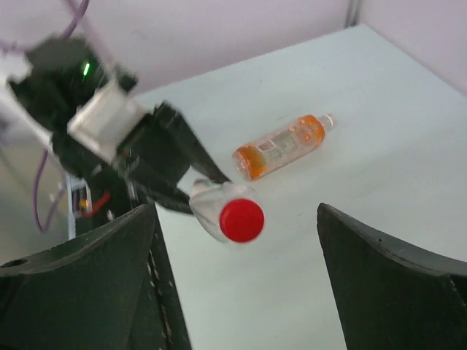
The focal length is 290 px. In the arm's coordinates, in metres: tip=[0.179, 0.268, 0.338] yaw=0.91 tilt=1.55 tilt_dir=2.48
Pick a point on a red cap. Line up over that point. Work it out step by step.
Red cap: pixel (242, 216)
Going straight down, the gripper lands at: (261, 327)
Error right in the picture ≈ 0.000 m
Error up in the picture ≈ 0.021 m
Picture right, in the arm's axes = (cos(yaw), sin(yaw)) = (cos(0.91), sin(0.91)) = (0.614, 0.790)
Picture up, in the arm's axes = (-sin(yaw), cos(yaw)) = (-0.790, 0.614)
Move = error right × picture right + error up × picture up = 0.000 × (0.614, 0.790) + 0.021 × (-0.790, 0.614) = (-0.017, 0.013) m
Goal = tip + move = (0.179, 0.268) + (-0.017, 0.013) = (0.162, 0.281) m
Distance to move = √((-0.017)² + 0.013²) = 0.021 m
Lined up before moving (within 0.02 m)? 0.021 ≥ 0.02, so no
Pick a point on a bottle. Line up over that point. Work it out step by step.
Bottle: pixel (287, 144)
Going straight down, the gripper lands at: (261, 327)
Error right in the picture ≈ 0.067 m
Error up in the picture ≈ 0.292 m
Picture right, in the arm's axes = (cos(yaw), sin(yaw)) = (cos(0.91), sin(0.91)) = (0.614, 0.790)
Picture up, in the arm's axes = (-sin(yaw), cos(yaw)) = (-0.790, 0.614)
Move = error right × picture right + error up × picture up = 0.067 × (0.614, 0.790) + 0.292 × (-0.790, 0.614) = (-0.190, 0.232) m
Goal = tip + move = (0.179, 0.268) + (-0.190, 0.232) = (-0.011, 0.500) m
Distance to move = √((-0.190)² + 0.232²) = 0.300 m
Lined up before moving (within 0.02 m)? 0.300 ≥ 0.02, so no
